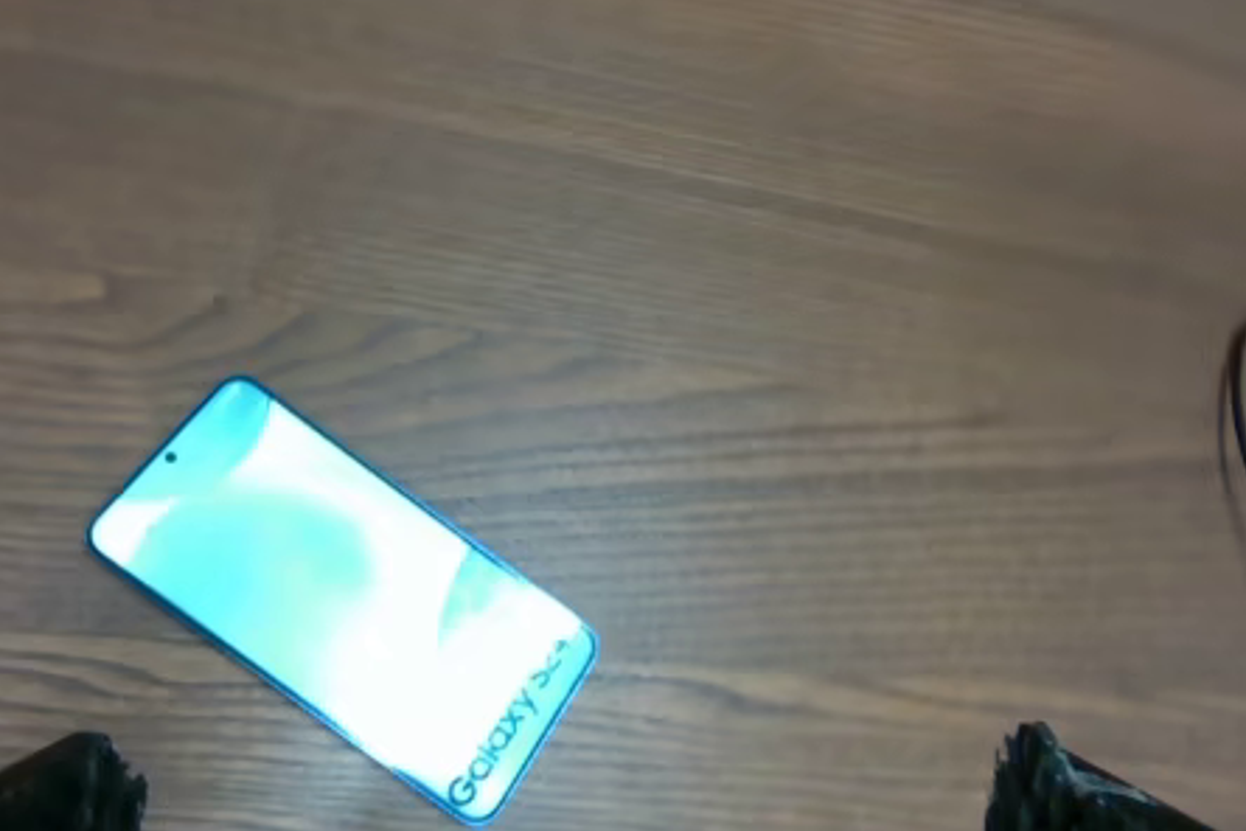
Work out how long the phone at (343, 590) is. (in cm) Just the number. 15.6
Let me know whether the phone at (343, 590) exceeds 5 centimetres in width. Yes.
